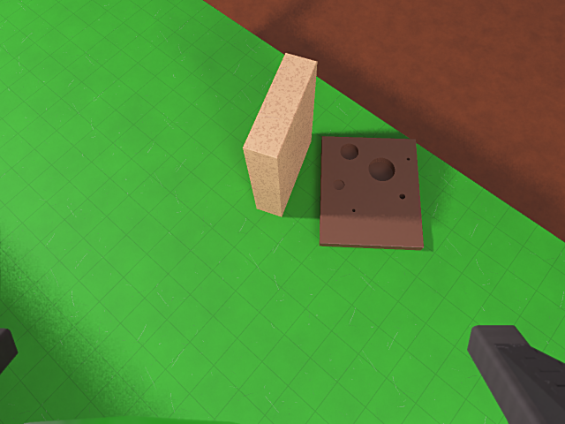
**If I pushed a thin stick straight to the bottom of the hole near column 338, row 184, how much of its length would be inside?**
0.3 cm.

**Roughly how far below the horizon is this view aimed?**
69 degrees.

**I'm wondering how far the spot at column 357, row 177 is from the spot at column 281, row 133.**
17.6 cm.

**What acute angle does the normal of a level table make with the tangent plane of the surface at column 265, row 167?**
0 degrees.

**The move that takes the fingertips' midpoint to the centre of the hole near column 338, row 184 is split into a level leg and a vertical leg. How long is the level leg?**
22.8 cm.

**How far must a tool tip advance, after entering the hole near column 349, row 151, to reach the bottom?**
0.9 cm.

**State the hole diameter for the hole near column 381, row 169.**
3.4 cm.

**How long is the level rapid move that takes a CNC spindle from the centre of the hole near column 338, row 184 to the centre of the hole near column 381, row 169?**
6.1 cm.

